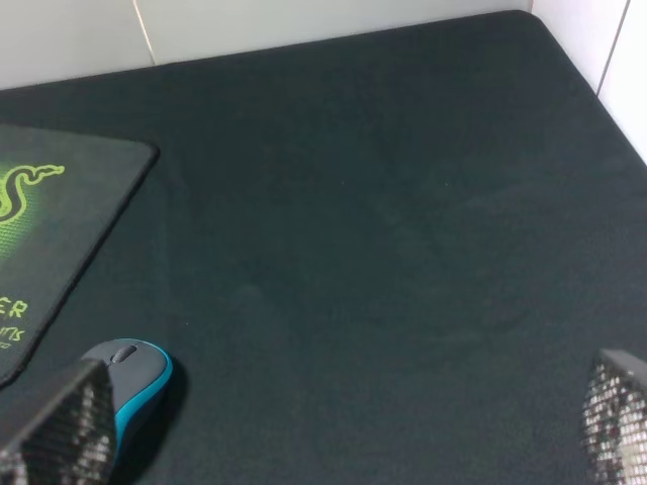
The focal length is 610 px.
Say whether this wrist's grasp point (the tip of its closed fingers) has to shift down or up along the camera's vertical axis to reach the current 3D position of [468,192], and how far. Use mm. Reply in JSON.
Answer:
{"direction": "up", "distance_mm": 74}

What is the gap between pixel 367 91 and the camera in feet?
1.920

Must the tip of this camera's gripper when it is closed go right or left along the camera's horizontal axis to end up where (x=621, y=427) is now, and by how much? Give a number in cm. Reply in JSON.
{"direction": "right", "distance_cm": 5.2}

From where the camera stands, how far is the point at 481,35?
63.0cm

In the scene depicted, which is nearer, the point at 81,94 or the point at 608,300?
the point at 608,300

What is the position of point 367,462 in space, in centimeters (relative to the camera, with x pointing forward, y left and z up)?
(35.8, -2.7, -12.6)

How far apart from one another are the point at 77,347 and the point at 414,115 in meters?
0.342

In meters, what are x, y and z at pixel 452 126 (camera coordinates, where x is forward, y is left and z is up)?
(0.542, -0.117, 0.106)

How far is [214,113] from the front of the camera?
1.912ft

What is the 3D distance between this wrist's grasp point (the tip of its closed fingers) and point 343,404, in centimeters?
27.0

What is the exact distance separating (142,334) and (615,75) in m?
0.449

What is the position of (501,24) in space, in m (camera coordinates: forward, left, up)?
(0.641, -0.189, 0.231)

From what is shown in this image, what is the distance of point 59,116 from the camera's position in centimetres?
59.9

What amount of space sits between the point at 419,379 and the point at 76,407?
1.015 feet

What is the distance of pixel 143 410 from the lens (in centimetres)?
36.9

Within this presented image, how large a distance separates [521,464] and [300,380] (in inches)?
5.49

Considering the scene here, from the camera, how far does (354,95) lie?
22.96 inches

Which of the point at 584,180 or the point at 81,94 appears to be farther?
the point at 81,94

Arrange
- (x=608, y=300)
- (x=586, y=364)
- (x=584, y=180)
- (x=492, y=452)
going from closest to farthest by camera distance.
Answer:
(x=492, y=452), (x=586, y=364), (x=608, y=300), (x=584, y=180)

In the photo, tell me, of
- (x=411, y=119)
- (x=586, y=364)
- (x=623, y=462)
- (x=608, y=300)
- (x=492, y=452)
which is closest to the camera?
(x=623, y=462)

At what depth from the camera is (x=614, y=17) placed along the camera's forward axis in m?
0.522

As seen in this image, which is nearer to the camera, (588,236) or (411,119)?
(588,236)

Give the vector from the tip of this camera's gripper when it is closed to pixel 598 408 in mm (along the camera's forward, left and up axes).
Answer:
(1, -50, -1)

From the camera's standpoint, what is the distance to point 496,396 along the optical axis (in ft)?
1.236

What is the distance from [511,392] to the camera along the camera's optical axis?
0.377 meters

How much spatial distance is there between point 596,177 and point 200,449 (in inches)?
14.20

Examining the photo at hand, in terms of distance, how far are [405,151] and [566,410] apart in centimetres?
25.1
